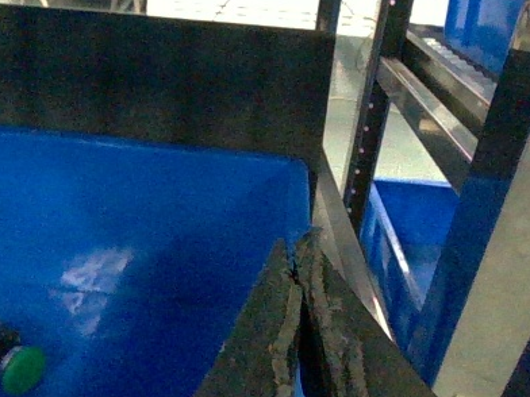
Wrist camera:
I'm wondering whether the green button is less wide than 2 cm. nope
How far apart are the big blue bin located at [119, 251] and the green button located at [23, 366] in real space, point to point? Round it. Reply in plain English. The segment joining the big blue bin located at [119, 251] and the green button located at [23, 366] has a length of 13 cm.
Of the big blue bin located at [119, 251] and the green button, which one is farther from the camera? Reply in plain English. Looking at the green button and the big blue bin located at [119, 251], the one further back is the big blue bin.
